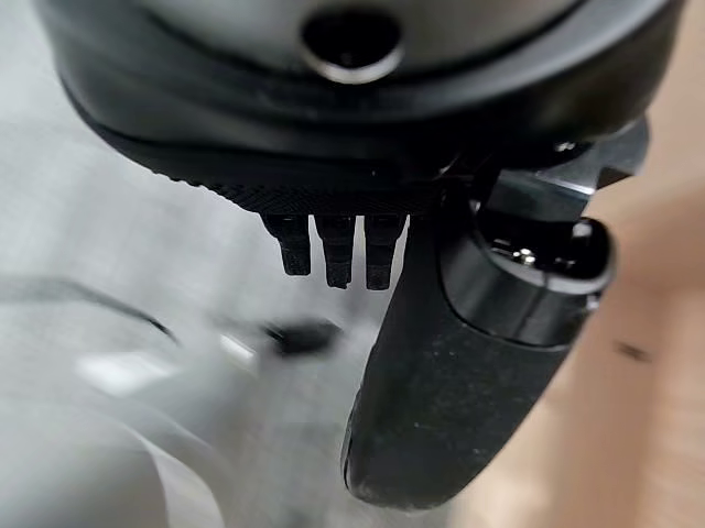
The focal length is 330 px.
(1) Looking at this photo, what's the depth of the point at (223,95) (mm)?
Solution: Maybe 44 millimeters.
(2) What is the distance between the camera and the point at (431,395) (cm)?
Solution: Depth: 6.4 centimeters.
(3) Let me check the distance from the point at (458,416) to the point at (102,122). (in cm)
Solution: 7.9 centimeters or so.
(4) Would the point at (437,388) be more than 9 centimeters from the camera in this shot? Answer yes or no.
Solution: no
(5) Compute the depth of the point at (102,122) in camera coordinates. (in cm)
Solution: 5.1 centimeters.
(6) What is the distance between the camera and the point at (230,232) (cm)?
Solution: It's 55.0 centimeters away.
